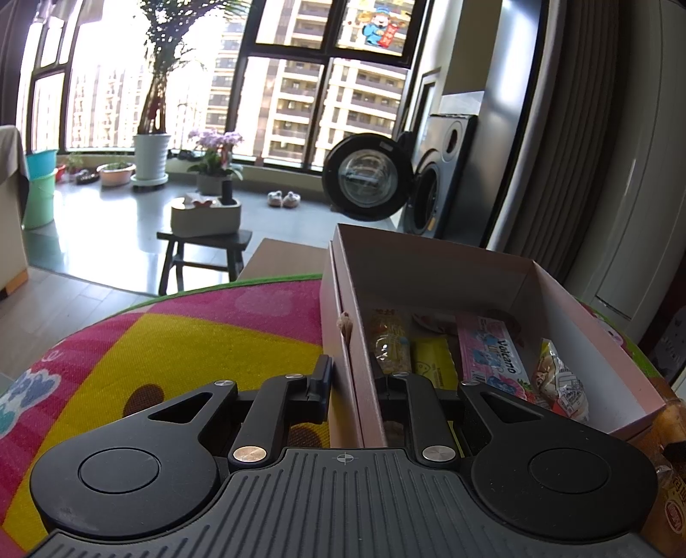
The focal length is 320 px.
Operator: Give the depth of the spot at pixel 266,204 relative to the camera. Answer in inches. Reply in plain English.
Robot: The camera sees the spot at pixel 266,204 at a depth of 86.2 in.
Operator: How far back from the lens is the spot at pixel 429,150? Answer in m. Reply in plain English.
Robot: In camera coordinates, the spot at pixel 429,150 has a depth of 1.497 m.
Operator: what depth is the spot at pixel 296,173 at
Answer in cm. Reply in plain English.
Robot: Relative to the camera, the spot at pixel 296,173 sits at a depth of 243.6 cm.
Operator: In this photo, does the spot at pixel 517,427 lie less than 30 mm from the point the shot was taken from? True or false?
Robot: false
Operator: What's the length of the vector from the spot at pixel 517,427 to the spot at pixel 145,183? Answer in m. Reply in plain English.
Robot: In the real scene, the spot at pixel 517,427 and the spot at pixel 145,183 are separated by 2.560 m, point to point.
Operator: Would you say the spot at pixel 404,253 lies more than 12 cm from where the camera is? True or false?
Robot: true
